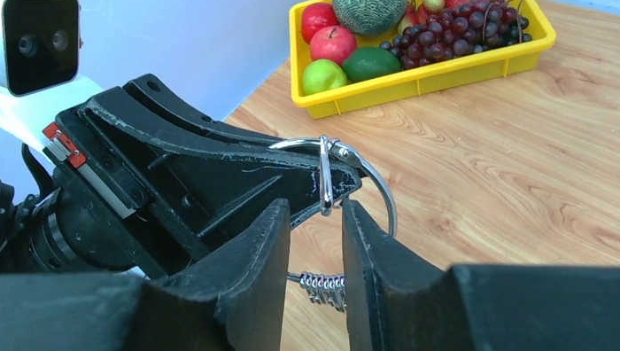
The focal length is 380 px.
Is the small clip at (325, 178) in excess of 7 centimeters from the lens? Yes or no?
Yes
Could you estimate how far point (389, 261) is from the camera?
8.5 centimeters
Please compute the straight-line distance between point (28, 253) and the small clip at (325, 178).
15.9 centimeters
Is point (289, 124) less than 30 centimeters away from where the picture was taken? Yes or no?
No
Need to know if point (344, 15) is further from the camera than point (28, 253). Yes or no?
Yes
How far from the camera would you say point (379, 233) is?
10.5 centimeters
